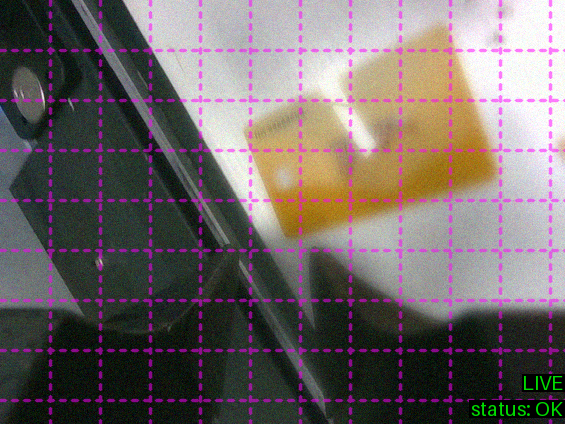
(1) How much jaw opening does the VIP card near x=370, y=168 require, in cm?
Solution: About 5.3 centimetres
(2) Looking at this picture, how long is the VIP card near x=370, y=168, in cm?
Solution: About 8.5 centimetres
